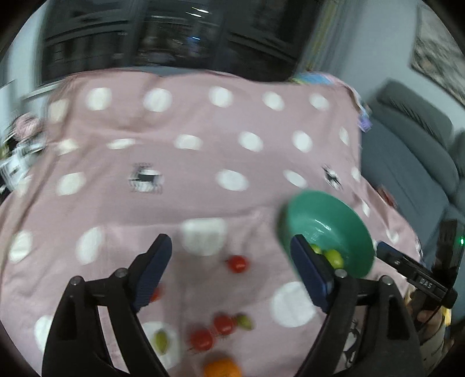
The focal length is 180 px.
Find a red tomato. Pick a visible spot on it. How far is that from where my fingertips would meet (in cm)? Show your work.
Where the fingertips would meet: pixel (233, 236), depth: about 13.1 cm
Red tomato: pixel (237, 264), depth: about 25.0 cm
Forward = object depth - fingertip depth = 25.0 - 13.1 = 11.9 cm
Right of the fingertips: about 0.7 cm
Down from the fingertips: about 7.7 cm
Straight-line distance = sqrt(forward^2 + right^2 + down^2) = sqrt(11.9^2 + 0.7^2 + 7.7^2) = 14.2 cm
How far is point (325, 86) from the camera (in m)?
0.584
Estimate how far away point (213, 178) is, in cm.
41.2
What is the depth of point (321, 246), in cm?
33.7
